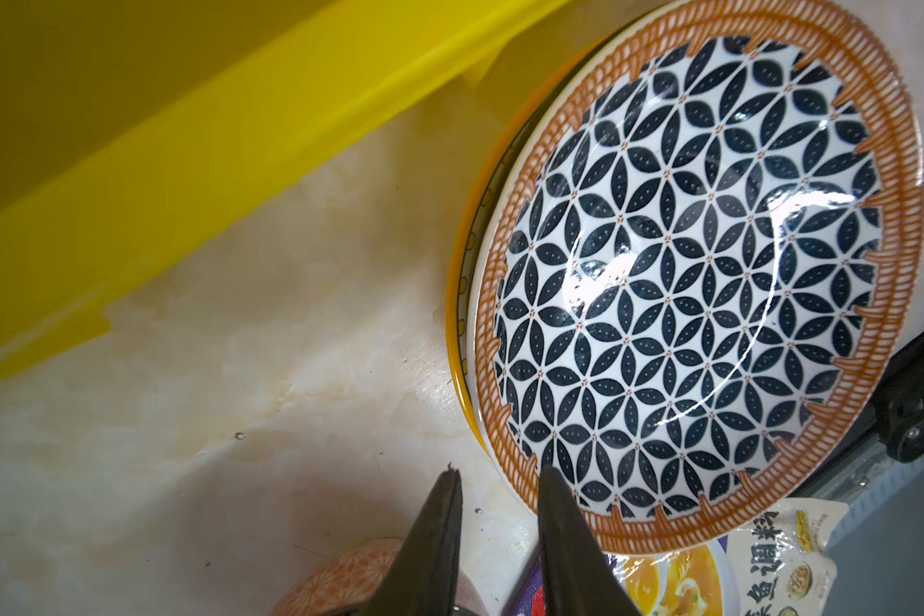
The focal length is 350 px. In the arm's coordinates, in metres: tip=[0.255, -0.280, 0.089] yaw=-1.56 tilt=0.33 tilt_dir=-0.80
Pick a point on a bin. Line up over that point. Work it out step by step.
Bin: at (155, 159)
Spot straight below the gripper: (472, 430)
Error right in the image ≈ -0.050 m
Error up in the image ≈ 0.077 m
Image right, in the arm's axes = (cos(yaw), sin(yaw)) = (cos(-1.56), sin(-1.56)) = (0.011, -1.000)
Image up, in the arm's axes = (-sin(yaw), cos(yaw)) = (1.000, 0.011)
Move = error right × image right + error up × image up = -0.050 × (0.011, -1.000) + 0.077 × (1.000, 0.011) = (0.076, 0.051) m
New position = tip + move = (0.255, -0.280) + (0.076, 0.051) = (0.331, -0.229) m
Distance to move = √(0.076² + 0.051²) = 0.092 m
Lined up already (within 0.02 m)? 0.092 ≥ 0.02, so no
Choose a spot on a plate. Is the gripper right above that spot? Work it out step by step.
Plate: at (694, 299)
Spot straight below the gripper: (472, 430)
Error right in the image ≈ 0.115 m
Error up in the image ≈ 0.030 m
Image right, in the arm's axes = (cos(yaw), sin(yaw)) = (cos(-1.56), sin(-1.56)) = (0.011, -1.000)
Image up, in the arm's axes = (-sin(yaw), cos(yaw)) = (1.000, 0.011)
Move = error right × image right + error up × image up = 0.115 × (0.011, -1.000) + 0.030 × (1.000, 0.011) = (0.031, -0.115) m
New position = tip + move = (0.255, -0.280) + (0.031, -0.115) = (0.286, -0.395) m
Distance to move = √(0.031² + (-0.115)²) = 0.119 m
Lined up (within 0.02 m)? 0.119 ≥ 0.02, so no
